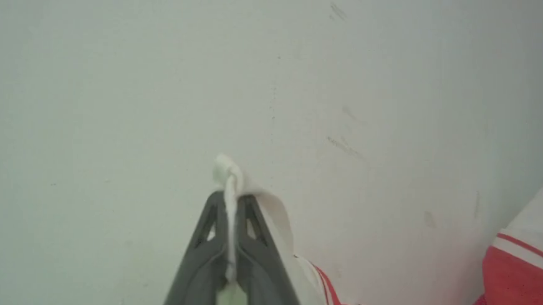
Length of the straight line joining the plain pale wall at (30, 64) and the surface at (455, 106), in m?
About 0.29 m

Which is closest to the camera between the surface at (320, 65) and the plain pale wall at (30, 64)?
The plain pale wall at (30, 64)

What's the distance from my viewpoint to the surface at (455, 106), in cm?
About 26 cm

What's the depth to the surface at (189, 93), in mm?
About 177 mm

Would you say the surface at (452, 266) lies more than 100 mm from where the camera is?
Yes

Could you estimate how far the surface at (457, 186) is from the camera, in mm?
About 260 mm

